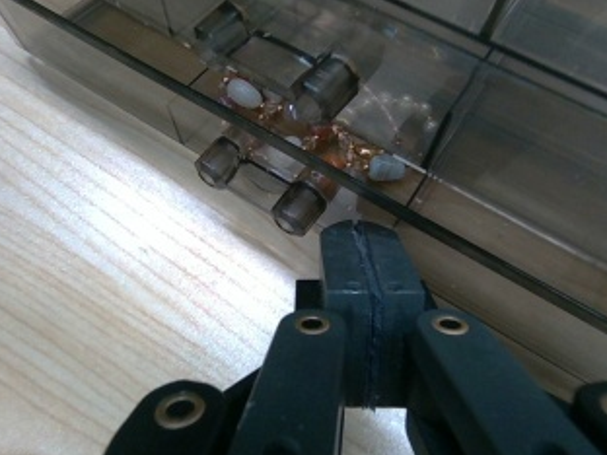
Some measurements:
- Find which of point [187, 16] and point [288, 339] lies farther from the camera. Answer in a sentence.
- Given point [187, 16] and point [288, 339], the farther one from the lens is point [187, 16].
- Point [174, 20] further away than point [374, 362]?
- yes
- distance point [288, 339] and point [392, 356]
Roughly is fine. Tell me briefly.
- Going straight from point [288, 339] to point [392, 356] covers 20 mm.
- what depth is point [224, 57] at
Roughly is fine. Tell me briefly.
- Judging by eye, point [224, 57] is 86 mm from the camera.
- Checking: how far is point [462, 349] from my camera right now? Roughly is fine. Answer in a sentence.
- The estimated depth of point [462, 349] from the camera is 59 mm.
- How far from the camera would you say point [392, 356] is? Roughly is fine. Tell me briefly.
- In camera coordinates, point [392, 356] has a depth of 71 mm.
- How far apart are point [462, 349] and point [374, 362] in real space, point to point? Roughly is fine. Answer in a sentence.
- In the real scene, point [462, 349] and point [374, 362] are separated by 17 mm, point to point.
